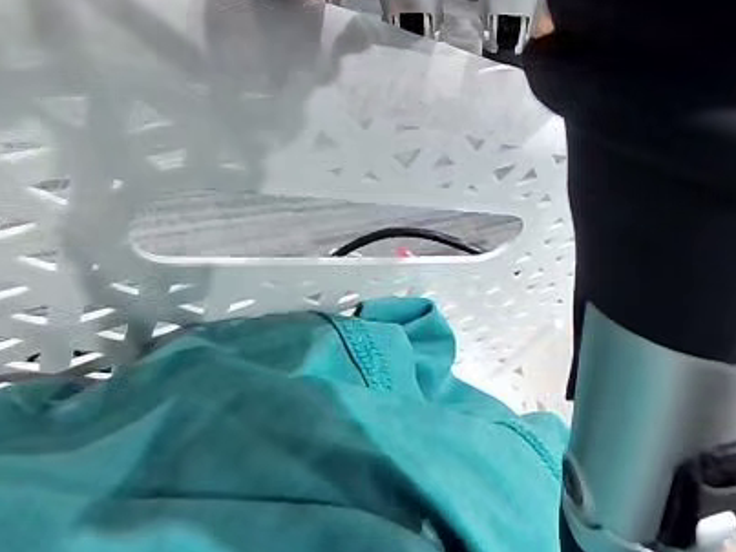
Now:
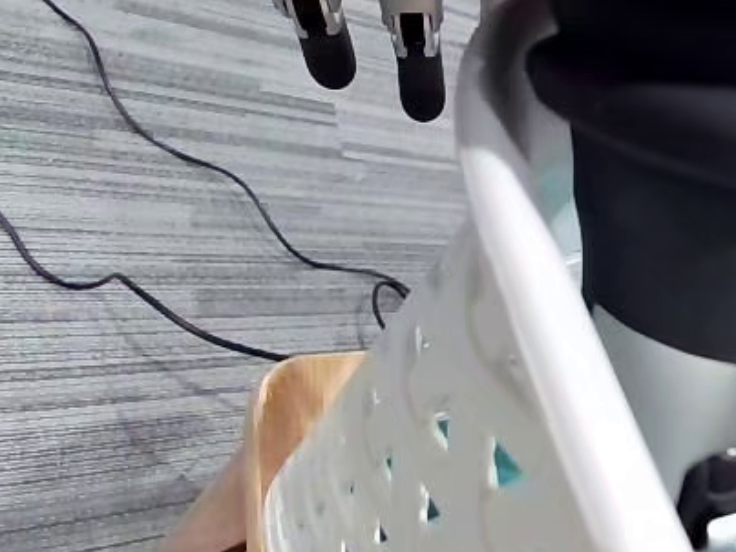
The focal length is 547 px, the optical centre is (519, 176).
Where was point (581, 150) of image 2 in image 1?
on the gripper
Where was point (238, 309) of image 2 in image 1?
out of view
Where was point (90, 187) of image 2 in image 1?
out of view
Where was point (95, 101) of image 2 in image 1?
out of view
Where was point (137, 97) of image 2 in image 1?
out of view
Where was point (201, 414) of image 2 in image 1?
out of view
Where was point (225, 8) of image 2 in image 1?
out of view
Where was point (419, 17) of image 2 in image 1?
on the gripper
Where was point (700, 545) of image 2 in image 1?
on the gripper
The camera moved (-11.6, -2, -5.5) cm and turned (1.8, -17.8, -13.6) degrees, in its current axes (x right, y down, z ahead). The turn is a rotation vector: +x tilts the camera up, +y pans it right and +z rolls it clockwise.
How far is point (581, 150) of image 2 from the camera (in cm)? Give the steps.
Same point in image 1: it moves with the camera, so can't triangulate
Depth by eye ≈ 6.2 cm
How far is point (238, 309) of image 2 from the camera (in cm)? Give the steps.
Same point in image 1: out of view, so can't triangulate
Depth by eye ≈ 60.1 cm
